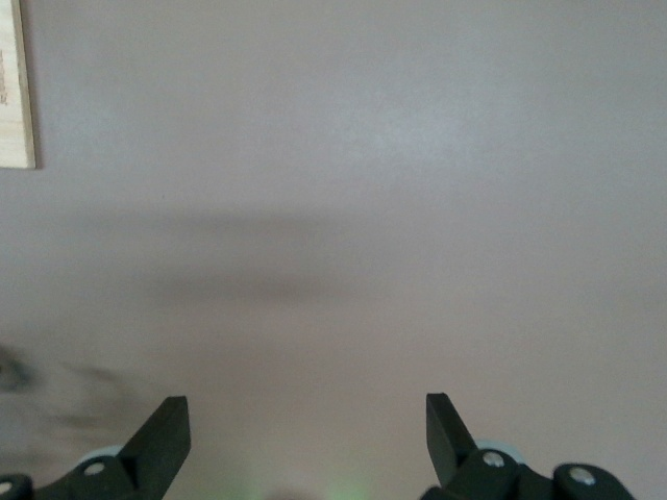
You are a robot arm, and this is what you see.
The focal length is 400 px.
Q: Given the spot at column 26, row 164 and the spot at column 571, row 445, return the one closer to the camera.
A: spot at column 26, row 164
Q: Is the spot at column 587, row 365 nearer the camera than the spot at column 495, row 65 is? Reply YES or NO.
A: NO
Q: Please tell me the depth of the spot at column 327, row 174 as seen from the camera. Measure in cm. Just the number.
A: 58.0
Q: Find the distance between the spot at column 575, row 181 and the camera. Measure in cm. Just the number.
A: 57.5
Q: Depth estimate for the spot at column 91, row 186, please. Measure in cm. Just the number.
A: 59.0
